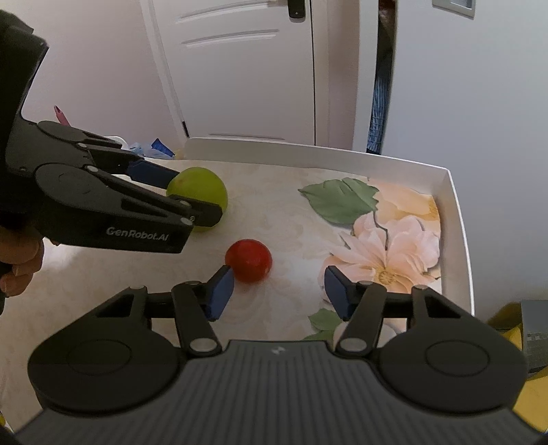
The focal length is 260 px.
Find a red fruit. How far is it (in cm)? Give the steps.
Pixel: (248, 257)
Opposite edges: (237, 241), (262, 279)
Size in pixels = √((262 - 237)² + (279 - 241)²) = 45 px
True size ≈ 3.1 cm
Depth = focal length × true size / size in pixels = 260 × 3.1 / 45 = 17.9 cm
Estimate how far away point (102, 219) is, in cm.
8.8
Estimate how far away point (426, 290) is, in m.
0.08
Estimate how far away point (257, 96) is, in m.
1.12
